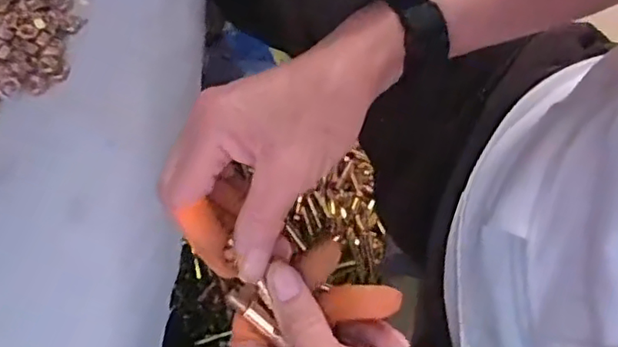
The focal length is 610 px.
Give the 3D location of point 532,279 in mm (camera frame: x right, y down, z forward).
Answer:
(124, 58, 343)

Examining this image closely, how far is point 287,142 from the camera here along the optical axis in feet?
0.954

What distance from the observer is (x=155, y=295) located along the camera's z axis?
0.381 meters

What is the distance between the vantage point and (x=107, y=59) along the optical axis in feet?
1.317

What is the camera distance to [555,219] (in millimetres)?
335

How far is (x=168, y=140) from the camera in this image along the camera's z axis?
395 mm

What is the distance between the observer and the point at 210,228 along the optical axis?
11.97 inches

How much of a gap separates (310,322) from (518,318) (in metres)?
0.126

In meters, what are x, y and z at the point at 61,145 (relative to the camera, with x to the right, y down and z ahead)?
(-0.153, -0.019, 0.387)

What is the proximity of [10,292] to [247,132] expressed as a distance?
7.22 inches

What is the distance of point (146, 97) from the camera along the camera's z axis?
0.398 m

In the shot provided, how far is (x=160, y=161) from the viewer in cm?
39.3

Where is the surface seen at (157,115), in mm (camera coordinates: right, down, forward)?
(-97, -39, 396)

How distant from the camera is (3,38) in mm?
398
